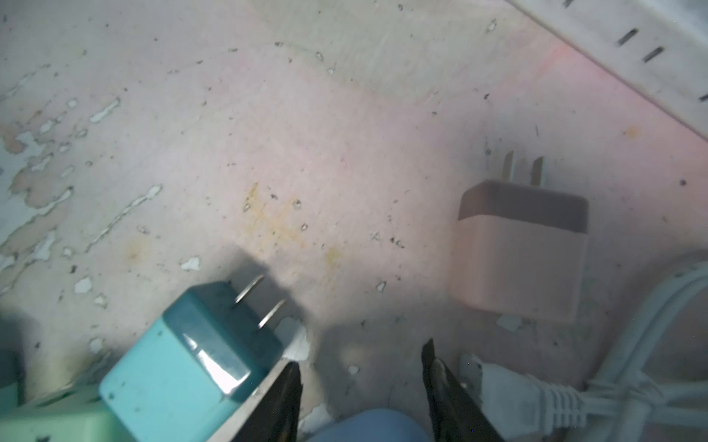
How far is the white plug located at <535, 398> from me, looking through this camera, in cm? 9.8 centimeters
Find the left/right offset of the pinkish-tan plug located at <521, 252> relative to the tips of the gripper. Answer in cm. right 5.9 centimeters
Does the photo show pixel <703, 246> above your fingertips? yes
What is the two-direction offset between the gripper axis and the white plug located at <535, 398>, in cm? right 7.0 centimeters, down 1.2 centimeters
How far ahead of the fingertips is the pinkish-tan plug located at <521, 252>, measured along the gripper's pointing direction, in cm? 1.5 centimeters
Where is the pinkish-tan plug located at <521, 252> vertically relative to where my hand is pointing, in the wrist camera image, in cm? up 4.1 centimeters
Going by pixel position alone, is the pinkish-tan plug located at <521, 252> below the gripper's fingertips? no
